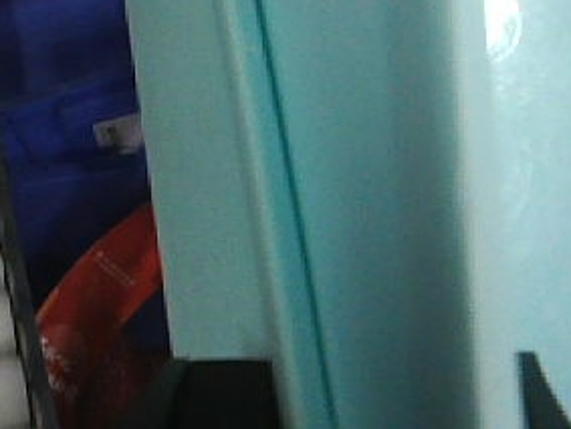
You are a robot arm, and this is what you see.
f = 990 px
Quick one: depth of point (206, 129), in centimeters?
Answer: 14cm
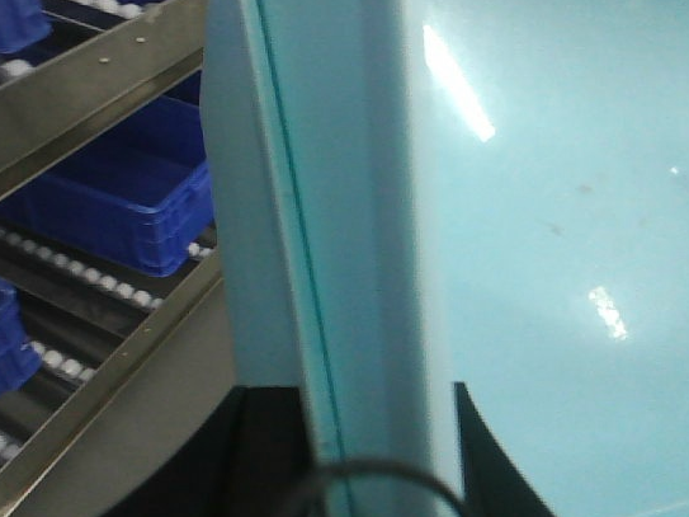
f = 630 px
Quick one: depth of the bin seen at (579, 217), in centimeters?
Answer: 20cm
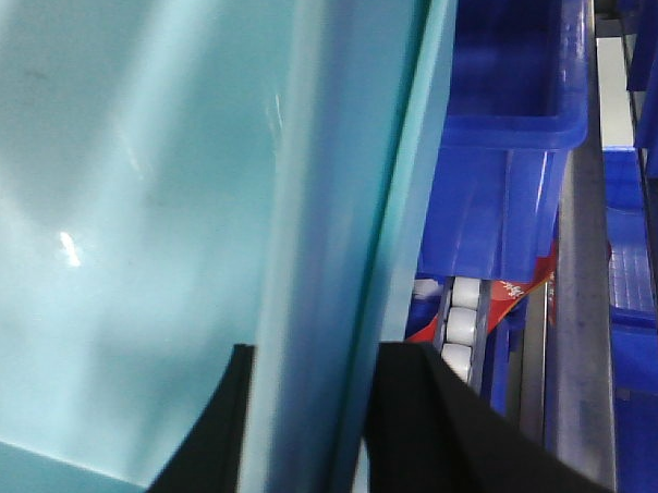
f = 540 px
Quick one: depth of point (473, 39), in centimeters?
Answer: 67cm
